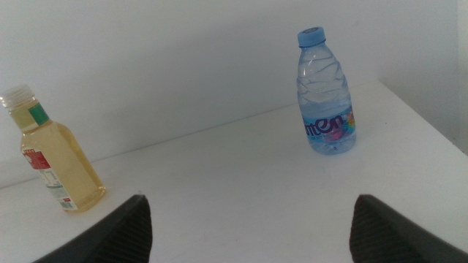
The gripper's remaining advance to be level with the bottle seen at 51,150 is 33 cm.
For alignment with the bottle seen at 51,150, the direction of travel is left.
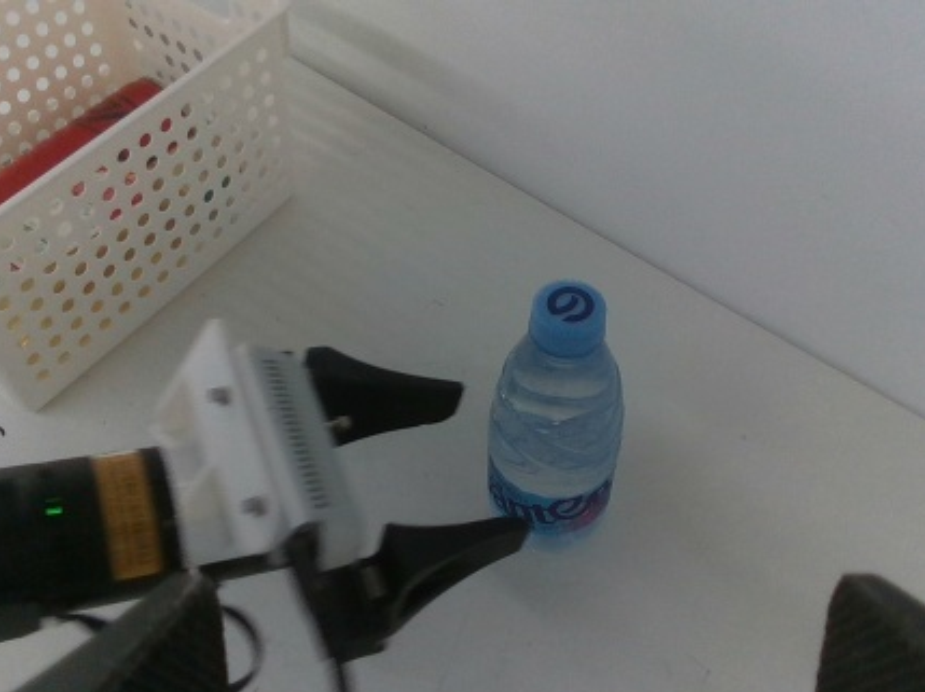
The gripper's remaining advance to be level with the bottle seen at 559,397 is 29 cm.
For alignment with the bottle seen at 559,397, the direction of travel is right.
